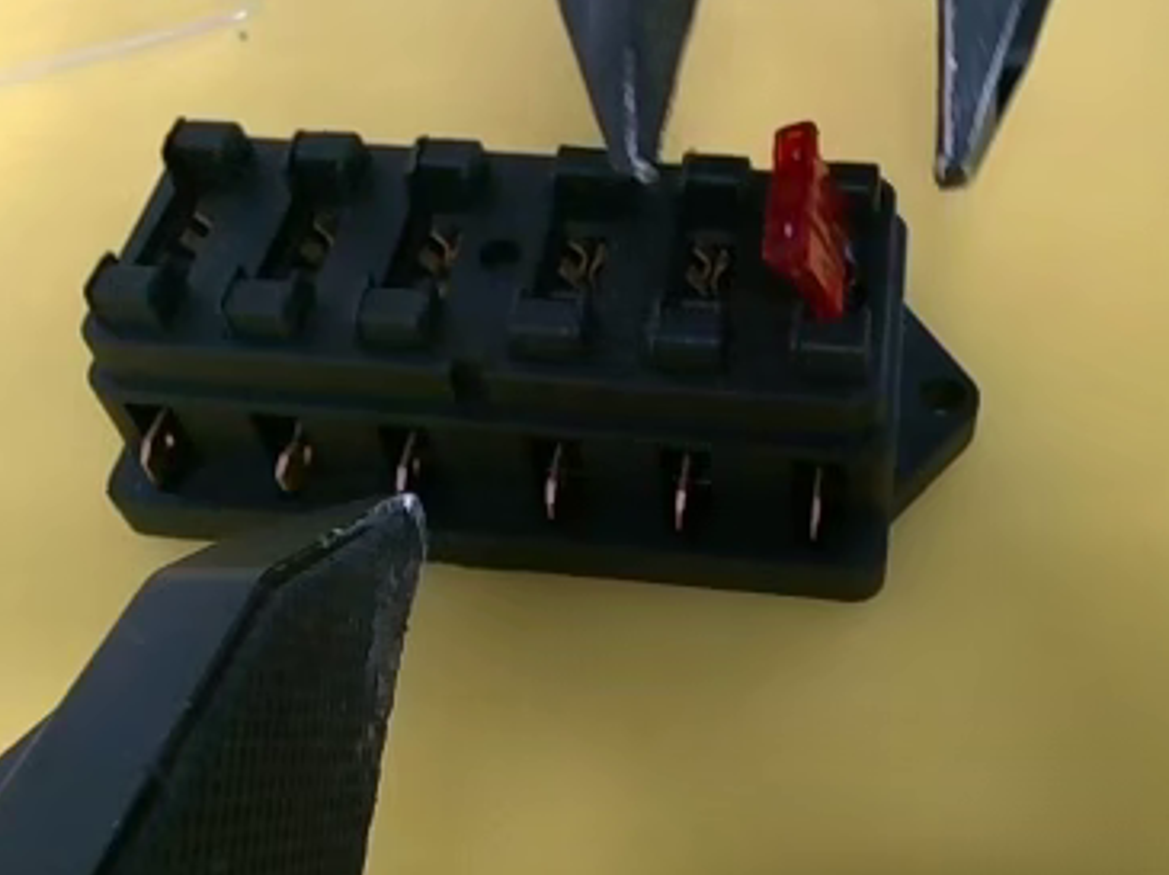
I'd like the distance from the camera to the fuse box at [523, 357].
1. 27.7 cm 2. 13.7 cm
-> 2.
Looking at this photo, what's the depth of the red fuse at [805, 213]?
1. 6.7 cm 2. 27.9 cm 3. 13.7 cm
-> 3.
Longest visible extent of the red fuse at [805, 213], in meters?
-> 0.020 m.
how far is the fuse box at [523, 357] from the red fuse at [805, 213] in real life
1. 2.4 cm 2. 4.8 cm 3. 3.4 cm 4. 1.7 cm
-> 3.
